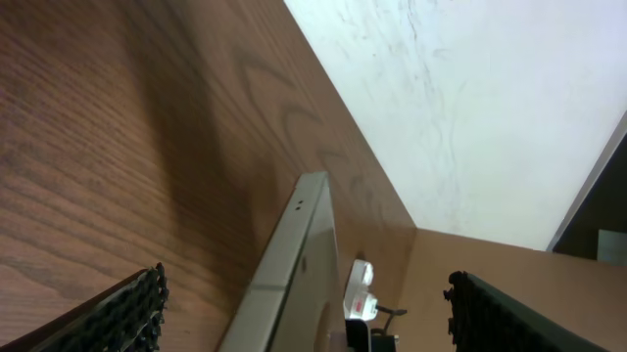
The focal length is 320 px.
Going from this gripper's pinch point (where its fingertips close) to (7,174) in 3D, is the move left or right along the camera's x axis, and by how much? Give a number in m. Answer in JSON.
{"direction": "left", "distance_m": 0.181}

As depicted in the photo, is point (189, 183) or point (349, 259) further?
point (349, 259)

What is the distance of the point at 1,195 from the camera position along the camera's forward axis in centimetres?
18.5

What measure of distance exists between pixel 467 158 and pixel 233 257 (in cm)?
44.9

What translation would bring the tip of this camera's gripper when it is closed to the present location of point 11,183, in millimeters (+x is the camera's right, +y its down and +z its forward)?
(-181, -30, 93)

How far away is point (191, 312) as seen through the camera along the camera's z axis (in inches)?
12.34

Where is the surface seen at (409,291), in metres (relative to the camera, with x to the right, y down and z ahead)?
(0.291, 0.361, 0.990)

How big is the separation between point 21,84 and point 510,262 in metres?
1.074

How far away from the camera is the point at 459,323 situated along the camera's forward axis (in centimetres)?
9.0

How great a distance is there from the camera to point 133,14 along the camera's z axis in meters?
0.234

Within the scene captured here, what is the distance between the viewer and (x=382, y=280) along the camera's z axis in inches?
32.82

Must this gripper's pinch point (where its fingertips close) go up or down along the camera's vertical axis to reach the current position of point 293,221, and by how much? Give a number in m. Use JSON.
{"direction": "up", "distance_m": 0.023}

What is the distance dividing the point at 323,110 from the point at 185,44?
0.796 ft

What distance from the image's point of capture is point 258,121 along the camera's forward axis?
1.190 feet

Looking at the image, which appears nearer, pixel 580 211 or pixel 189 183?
pixel 189 183

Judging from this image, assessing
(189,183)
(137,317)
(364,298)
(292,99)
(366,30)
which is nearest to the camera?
(137,317)

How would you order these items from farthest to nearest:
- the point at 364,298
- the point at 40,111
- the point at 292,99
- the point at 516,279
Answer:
1. the point at 516,279
2. the point at 364,298
3. the point at 292,99
4. the point at 40,111

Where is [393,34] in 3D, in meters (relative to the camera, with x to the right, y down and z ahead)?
(0.092, -0.168, 0.375)

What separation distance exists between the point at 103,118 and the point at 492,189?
67.8 cm

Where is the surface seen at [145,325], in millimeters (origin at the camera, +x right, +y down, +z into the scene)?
(-45, 39, 82)

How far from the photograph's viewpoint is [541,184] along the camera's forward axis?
0.577 meters

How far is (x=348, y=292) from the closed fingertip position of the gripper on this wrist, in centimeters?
56.7

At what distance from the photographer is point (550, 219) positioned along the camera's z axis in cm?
70.0

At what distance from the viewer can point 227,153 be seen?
329 millimetres

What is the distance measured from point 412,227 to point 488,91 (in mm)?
695

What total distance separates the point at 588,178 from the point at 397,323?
65.6cm

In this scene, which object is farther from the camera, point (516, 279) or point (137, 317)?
point (516, 279)
